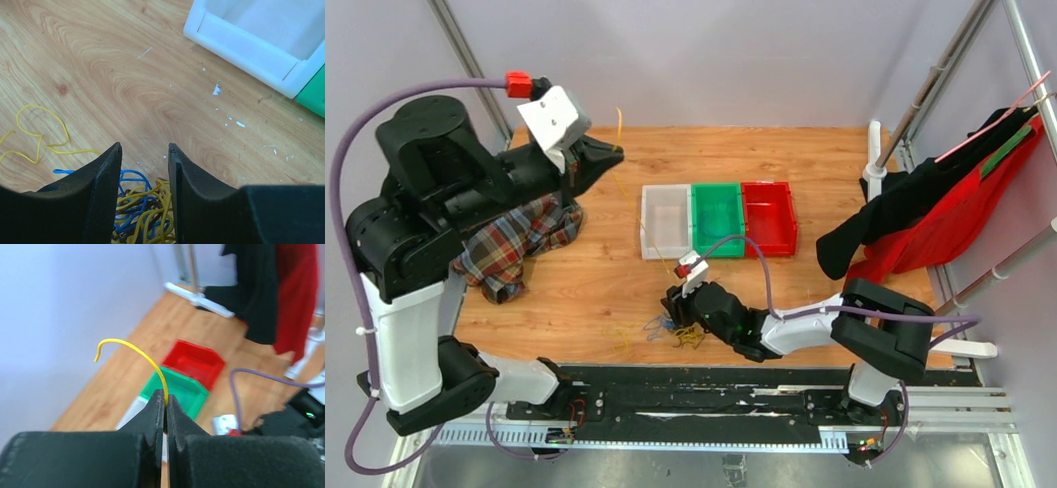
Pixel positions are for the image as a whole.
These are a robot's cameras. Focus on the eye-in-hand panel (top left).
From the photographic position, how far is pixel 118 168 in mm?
129

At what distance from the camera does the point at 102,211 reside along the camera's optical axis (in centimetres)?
9.1

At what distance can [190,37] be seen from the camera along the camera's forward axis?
21.9 centimetres

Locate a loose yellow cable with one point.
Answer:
(38, 147)

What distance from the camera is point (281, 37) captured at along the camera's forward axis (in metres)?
0.237

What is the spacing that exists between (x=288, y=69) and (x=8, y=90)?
0.991 ft

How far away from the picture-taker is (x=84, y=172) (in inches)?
3.66

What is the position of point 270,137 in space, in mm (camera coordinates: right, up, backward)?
(99, -14, -204)

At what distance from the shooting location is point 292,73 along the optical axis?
0.584 ft

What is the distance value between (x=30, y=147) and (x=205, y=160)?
18.4 cm

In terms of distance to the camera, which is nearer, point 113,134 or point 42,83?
point 113,134

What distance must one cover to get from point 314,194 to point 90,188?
6.4 centimetres

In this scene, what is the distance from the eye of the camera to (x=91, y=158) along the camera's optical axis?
0.714 feet

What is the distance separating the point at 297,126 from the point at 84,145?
206mm

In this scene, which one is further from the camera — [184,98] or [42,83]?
[42,83]

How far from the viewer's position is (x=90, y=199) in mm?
74

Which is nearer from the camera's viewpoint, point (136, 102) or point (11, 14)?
point (136, 102)

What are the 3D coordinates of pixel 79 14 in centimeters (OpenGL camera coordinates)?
(-11.2, 14.5, -28.7)
